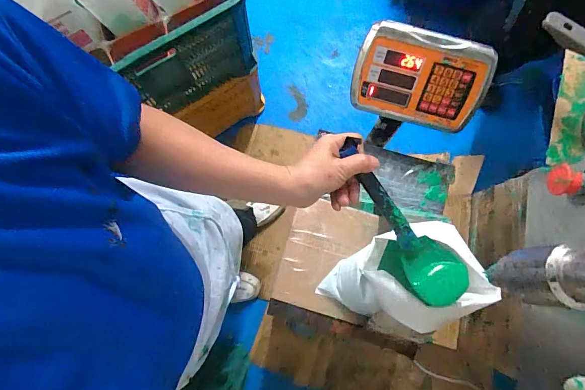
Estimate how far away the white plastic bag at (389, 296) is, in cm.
61.2
